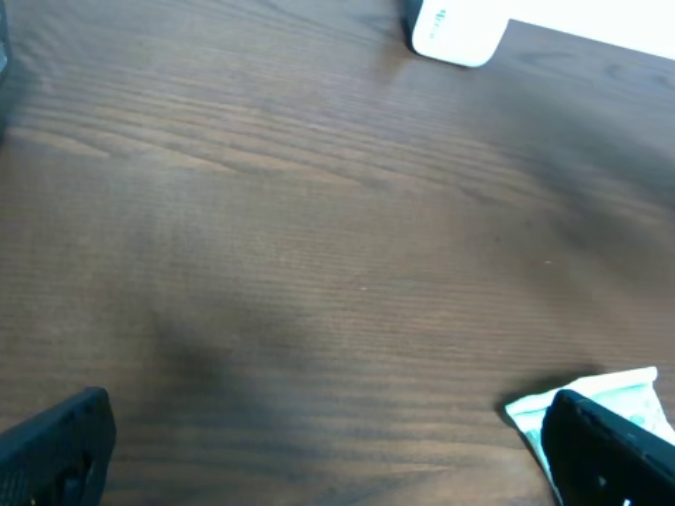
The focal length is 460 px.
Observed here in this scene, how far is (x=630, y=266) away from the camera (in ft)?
1.139

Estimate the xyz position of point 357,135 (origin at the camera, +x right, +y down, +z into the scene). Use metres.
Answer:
(0.015, -0.089, 0.347)

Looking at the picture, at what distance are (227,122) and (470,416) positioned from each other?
240 mm

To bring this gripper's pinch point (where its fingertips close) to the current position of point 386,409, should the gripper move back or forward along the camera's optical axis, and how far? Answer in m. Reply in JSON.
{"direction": "forward", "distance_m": 0.128}

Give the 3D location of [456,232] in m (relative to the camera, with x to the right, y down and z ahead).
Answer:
(0.081, -0.014, 0.314)

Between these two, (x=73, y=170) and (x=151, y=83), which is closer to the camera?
(x=73, y=170)

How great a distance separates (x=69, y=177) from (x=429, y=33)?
341mm

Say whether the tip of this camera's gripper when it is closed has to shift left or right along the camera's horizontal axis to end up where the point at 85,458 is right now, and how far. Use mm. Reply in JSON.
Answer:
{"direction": "left", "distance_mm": 44}

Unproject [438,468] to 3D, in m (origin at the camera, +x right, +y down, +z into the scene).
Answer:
(0.047, 0.101, 0.214)

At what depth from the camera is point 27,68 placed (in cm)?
29.1

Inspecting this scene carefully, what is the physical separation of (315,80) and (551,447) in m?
0.341

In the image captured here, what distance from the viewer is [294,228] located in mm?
275

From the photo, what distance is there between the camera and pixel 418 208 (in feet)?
1.043

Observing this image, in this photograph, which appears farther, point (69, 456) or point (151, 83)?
point (151, 83)

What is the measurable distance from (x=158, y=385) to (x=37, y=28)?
0.931 ft

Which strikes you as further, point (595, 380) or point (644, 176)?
point (644, 176)

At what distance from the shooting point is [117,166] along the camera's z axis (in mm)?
265

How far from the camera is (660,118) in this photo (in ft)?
1.740

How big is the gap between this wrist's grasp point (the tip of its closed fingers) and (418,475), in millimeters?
139

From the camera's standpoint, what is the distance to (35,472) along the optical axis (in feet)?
0.230

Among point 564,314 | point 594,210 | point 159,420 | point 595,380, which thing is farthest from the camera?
point 594,210

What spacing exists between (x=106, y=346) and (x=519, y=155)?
0.348 metres

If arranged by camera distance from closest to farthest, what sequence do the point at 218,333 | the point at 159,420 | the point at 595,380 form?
the point at 159,420 → the point at 218,333 → the point at 595,380

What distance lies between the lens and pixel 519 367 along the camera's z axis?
262 millimetres

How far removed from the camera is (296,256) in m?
0.263

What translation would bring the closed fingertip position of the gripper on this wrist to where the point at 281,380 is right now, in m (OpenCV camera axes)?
(-0.023, 0.027, 0.122)

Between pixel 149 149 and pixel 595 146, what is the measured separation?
40.1cm
